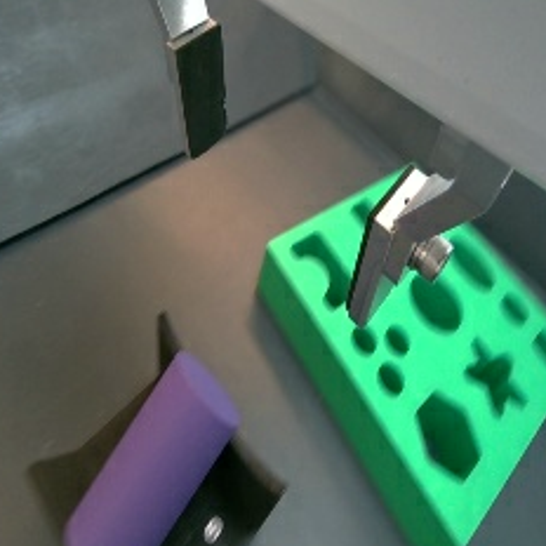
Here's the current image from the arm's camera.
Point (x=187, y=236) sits 38.5 cm from the camera.
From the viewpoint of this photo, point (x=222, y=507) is 26.3 cm away.
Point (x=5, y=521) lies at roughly 23.3 cm from the camera.
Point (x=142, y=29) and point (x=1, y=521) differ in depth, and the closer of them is point (x=1, y=521).
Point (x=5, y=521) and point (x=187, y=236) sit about 23.2 cm from each other.
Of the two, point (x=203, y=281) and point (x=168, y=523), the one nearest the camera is point (x=168, y=523).
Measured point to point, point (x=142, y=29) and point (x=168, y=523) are 38.1 cm apart.
